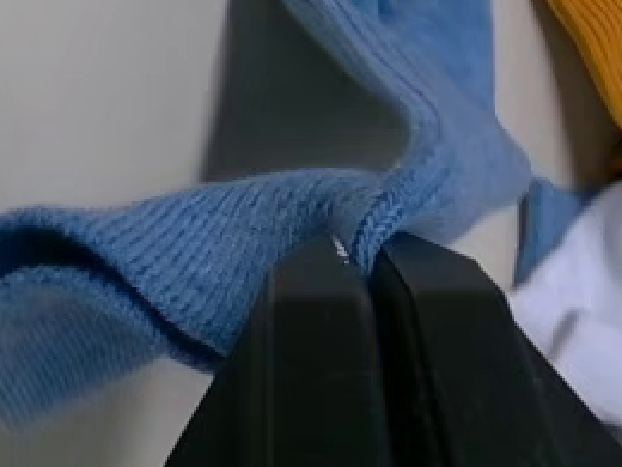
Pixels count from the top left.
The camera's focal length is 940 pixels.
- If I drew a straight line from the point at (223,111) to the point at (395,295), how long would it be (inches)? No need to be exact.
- 5 in
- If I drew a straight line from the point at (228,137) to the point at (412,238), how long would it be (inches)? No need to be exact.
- 4 in
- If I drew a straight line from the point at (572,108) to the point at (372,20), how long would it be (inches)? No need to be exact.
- 4 in
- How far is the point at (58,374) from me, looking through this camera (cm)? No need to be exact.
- 13 cm
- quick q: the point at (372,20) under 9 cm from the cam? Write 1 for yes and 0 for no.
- 0
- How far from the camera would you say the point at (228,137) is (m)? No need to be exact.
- 0.19 m
